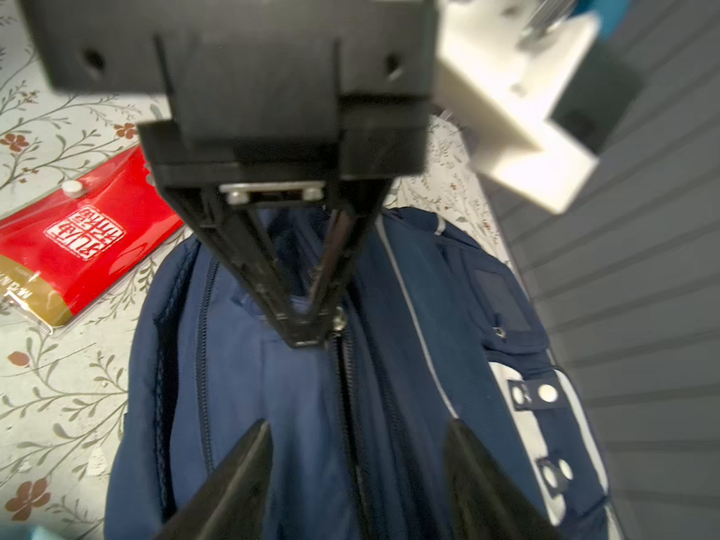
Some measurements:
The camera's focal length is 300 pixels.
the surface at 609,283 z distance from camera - 46.3 centimetres
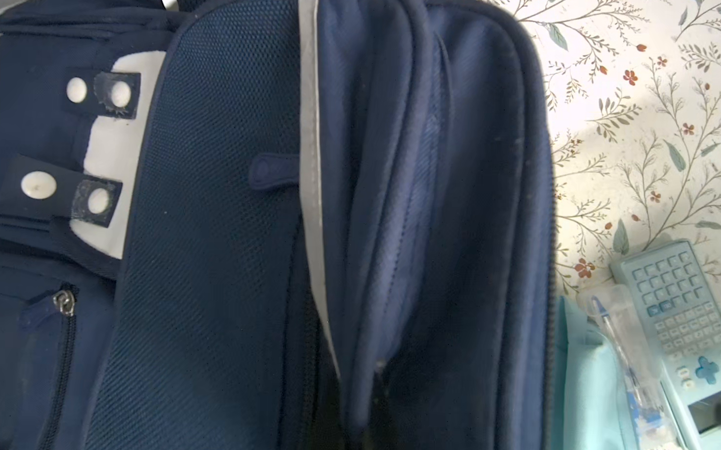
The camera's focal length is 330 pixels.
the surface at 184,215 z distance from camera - 12.9 centimetres
